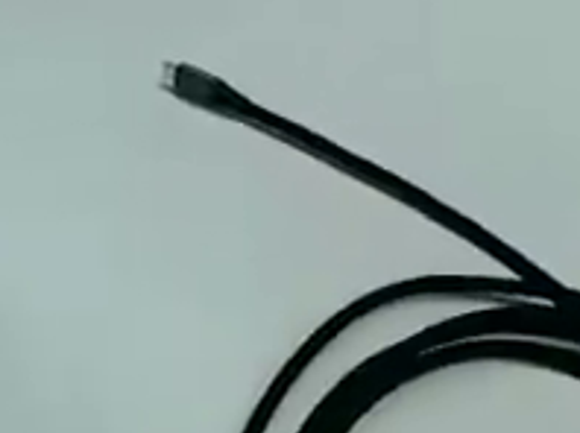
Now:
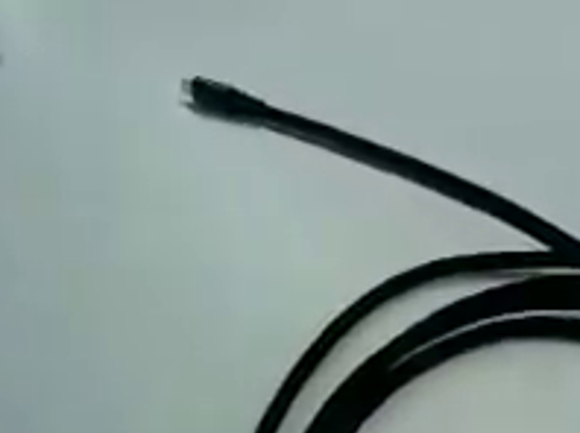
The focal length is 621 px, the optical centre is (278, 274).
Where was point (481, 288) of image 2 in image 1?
moved
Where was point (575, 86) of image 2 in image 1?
out of view
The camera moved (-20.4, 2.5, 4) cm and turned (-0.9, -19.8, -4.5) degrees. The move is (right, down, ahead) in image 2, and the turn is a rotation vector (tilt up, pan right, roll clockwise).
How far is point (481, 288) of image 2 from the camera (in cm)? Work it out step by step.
Match in image 1: it moved, so can't triangulate
Depth: about 15.6 cm
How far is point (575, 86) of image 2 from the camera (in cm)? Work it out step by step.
Match in image 1: out of view, so can't triangulate
Depth: about 19.4 cm
